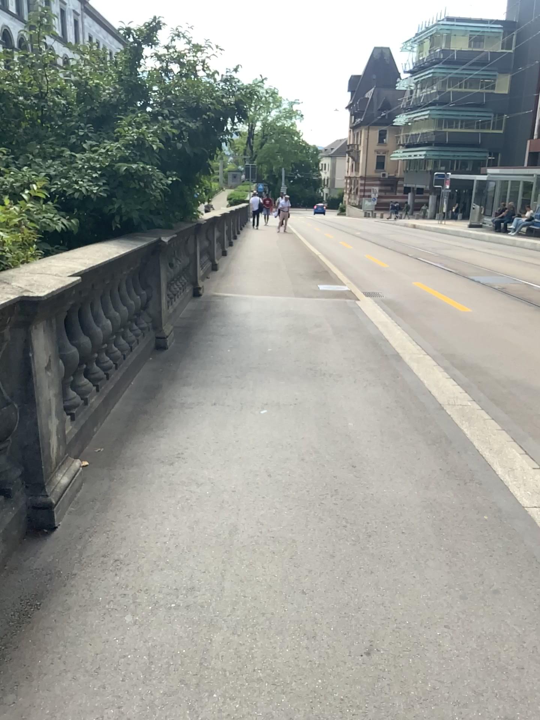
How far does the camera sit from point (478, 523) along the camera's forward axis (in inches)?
113

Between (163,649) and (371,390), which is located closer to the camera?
(163,649)

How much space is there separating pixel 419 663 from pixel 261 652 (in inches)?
20.4

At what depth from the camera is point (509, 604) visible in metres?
2.27

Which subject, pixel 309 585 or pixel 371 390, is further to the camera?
pixel 371 390

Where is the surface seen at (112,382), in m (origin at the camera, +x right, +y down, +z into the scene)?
(-1.02, 0.20, 3.91)

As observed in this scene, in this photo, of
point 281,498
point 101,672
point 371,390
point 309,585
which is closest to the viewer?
point 101,672

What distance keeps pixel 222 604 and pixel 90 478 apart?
118 centimetres

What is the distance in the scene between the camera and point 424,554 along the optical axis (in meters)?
2.59

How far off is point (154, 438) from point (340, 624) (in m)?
1.85

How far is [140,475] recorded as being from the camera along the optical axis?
3.17 metres

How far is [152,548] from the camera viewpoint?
8.28 ft

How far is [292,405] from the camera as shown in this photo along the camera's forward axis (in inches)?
168

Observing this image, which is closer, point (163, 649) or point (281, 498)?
point (163, 649)

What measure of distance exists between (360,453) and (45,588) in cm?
195

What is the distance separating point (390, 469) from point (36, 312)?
6.87 ft

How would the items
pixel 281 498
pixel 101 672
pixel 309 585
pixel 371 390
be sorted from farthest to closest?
pixel 371 390 → pixel 281 498 → pixel 309 585 → pixel 101 672

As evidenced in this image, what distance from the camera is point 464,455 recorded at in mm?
3654

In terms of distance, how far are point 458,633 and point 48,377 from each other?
1915mm

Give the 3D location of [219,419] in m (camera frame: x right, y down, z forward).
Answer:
(-0.33, 0.45, 4.01)

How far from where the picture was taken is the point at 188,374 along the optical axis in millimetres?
4898

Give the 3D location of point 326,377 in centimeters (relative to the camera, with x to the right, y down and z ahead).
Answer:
(46, 20, 485)

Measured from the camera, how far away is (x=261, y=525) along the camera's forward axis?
275 cm
